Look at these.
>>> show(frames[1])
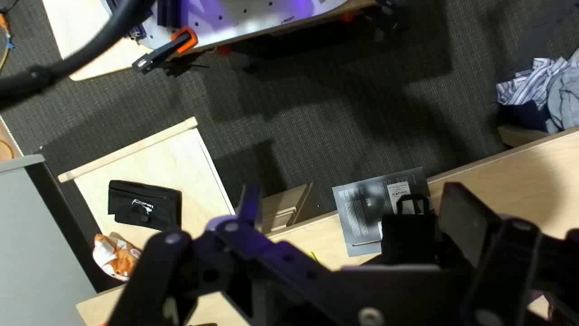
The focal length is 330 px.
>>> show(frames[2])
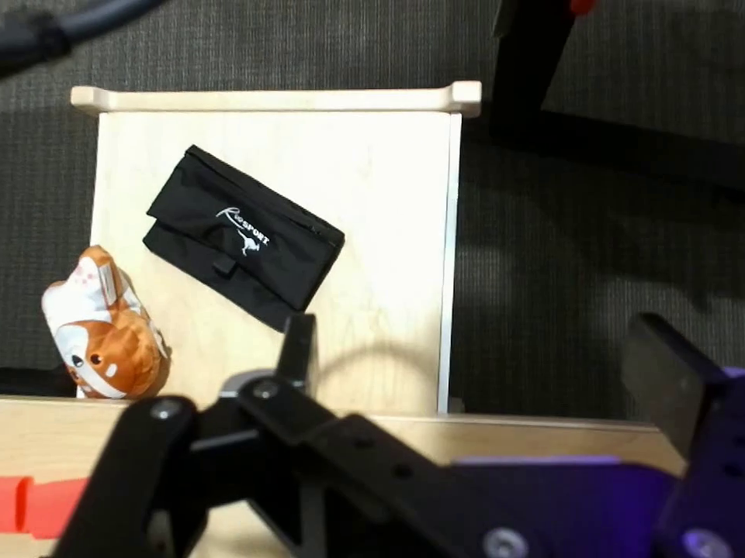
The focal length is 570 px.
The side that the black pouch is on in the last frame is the left.
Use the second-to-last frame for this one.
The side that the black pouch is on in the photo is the left.
